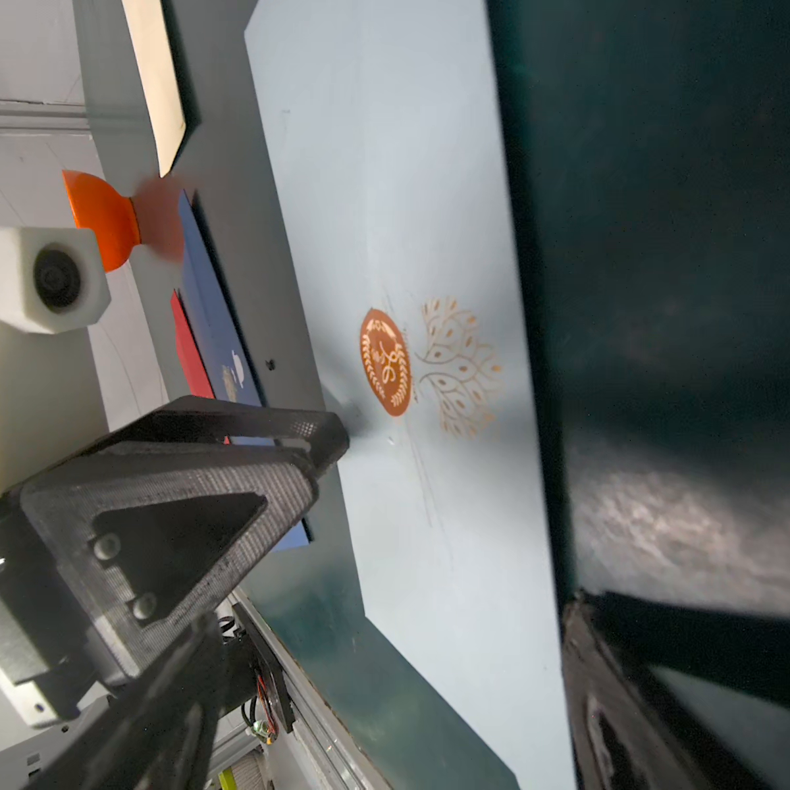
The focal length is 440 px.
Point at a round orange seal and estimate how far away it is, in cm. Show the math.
Location: (384, 355)
Endpoints: (375, 309), (397, 415)
Apparent span = √((397 − 375)² + (415 − 309)²) = 108 px
Physical span ≈ 3.1 cm
Depth = focal length × physical span / apparent span = 440 × 3.1 / 108 = 12.6 cm
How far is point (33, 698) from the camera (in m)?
0.134
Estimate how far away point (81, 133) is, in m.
0.719
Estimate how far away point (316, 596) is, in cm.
25.6
